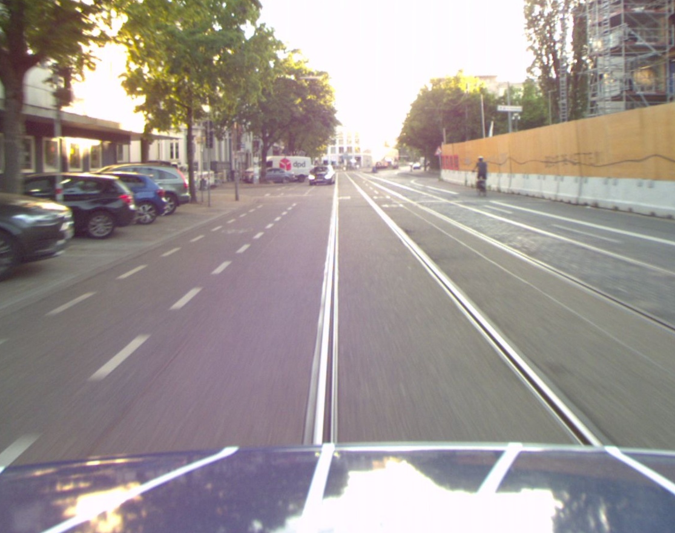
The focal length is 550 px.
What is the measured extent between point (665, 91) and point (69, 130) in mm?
33307

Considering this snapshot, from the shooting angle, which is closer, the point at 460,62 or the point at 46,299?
the point at 46,299

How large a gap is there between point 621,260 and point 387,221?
7.15m

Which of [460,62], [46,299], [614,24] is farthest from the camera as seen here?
[460,62]

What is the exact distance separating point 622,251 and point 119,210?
33.7 ft

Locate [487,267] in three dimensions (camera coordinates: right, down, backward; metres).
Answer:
(2.33, -0.04, -8.81)

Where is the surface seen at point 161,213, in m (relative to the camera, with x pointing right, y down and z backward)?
(-4.96, -1.55, -15.36)

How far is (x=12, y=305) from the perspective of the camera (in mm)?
7261

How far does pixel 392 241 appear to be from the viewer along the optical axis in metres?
11.9

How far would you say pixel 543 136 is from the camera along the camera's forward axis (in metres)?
22.7

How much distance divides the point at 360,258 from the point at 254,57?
13.7 meters

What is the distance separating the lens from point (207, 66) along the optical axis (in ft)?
64.1

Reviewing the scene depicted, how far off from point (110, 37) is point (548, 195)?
17.2 meters

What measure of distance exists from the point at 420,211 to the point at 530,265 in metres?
9.68

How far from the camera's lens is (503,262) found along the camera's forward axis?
9.19 m

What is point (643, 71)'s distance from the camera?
32.1m

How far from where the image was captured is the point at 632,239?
1167cm

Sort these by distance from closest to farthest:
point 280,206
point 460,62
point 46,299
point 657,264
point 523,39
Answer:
1. point 46,299
2. point 657,264
3. point 280,206
4. point 523,39
5. point 460,62

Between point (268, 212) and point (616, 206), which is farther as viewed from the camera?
point (268, 212)

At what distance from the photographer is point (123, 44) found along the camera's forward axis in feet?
48.8

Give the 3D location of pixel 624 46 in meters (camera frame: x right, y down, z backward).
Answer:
(17.55, -13.48, -32.14)

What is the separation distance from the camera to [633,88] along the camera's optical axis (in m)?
36.9

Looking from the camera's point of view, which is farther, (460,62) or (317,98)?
(460,62)
